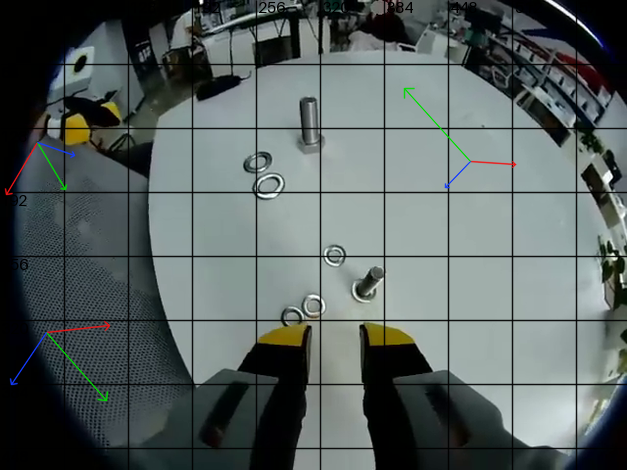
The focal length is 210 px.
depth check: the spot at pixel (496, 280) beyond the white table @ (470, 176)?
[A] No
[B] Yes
[A]
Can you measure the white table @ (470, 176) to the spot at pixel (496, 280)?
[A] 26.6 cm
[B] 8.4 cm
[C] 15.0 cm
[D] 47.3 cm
[C]
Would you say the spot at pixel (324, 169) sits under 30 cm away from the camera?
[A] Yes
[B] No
[A]
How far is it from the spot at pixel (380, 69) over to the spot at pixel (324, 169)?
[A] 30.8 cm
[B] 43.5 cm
[B]
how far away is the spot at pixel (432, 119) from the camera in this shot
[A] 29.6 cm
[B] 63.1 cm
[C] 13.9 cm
[A]
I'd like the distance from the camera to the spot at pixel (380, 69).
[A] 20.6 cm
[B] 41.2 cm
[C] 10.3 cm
[B]
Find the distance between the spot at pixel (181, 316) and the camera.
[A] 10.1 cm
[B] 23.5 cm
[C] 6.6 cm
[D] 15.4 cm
[D]
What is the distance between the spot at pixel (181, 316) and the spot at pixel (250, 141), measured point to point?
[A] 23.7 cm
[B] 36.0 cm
[A]
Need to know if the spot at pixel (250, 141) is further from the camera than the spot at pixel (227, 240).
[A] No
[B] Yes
[B]
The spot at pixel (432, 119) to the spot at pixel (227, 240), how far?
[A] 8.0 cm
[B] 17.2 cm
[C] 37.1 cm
[C]
